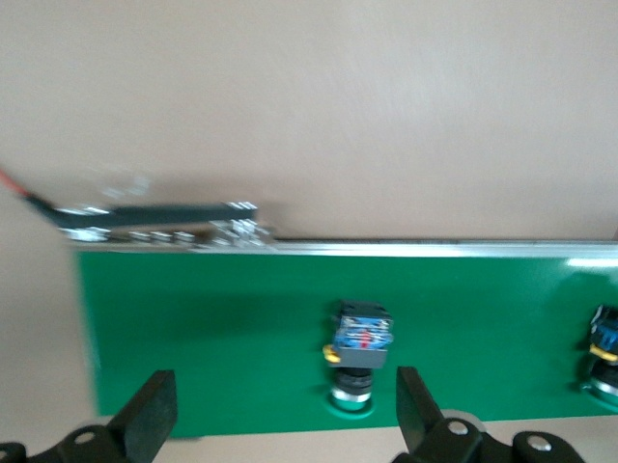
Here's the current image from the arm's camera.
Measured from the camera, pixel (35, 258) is 30.8 cm away.
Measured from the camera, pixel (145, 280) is 25.3 cm away.
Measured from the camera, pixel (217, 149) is 30.2 cm away.
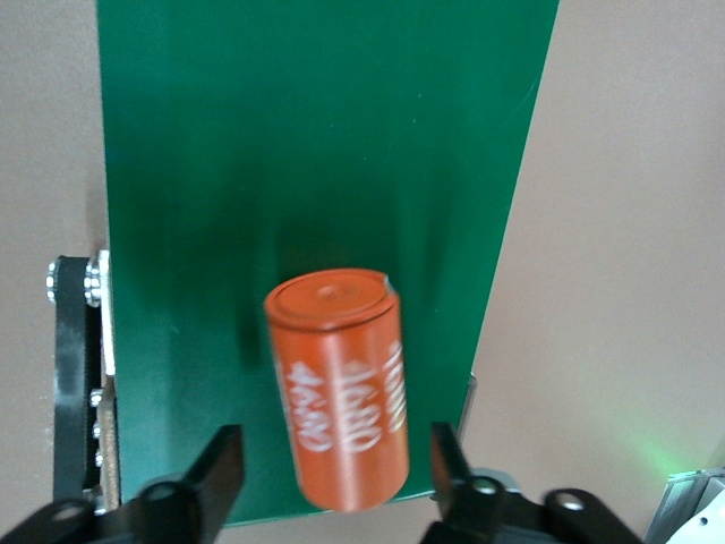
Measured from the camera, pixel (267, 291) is 16.3 cm away.
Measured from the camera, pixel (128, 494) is 17.5 cm away.
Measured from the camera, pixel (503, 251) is 27.7 cm away.
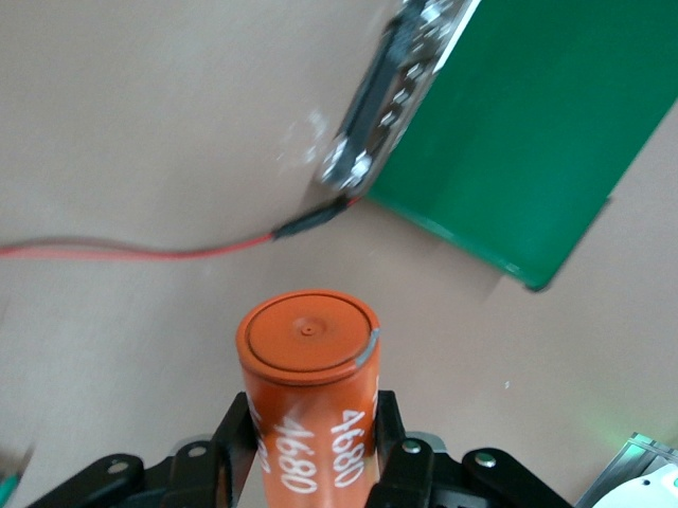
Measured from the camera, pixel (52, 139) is 25.3 cm away.
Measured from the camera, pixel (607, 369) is 43.2 cm away.
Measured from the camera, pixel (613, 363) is 43.0 cm away.
